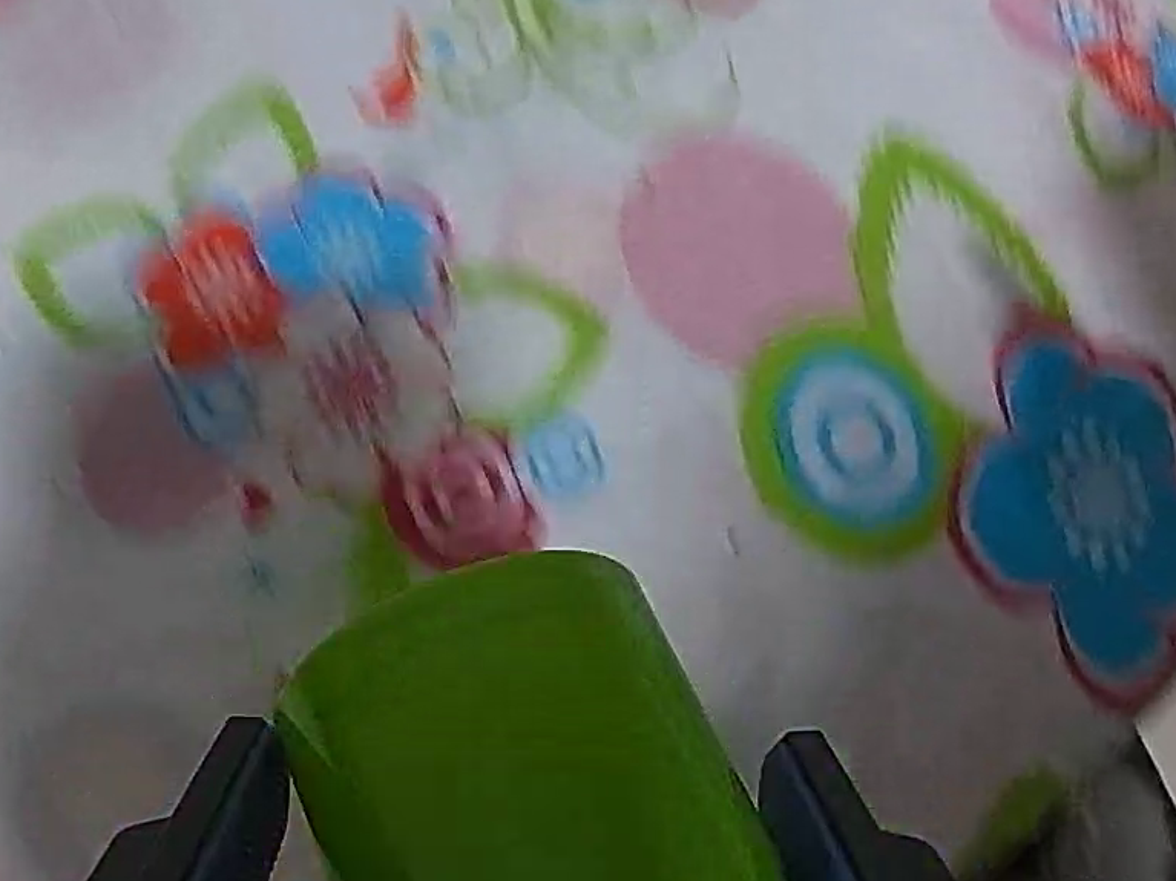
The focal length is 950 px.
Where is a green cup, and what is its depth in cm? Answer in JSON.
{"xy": [532, 797], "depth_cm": 9.2}
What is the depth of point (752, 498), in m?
0.186
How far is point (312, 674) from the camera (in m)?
0.107
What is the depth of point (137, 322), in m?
0.189
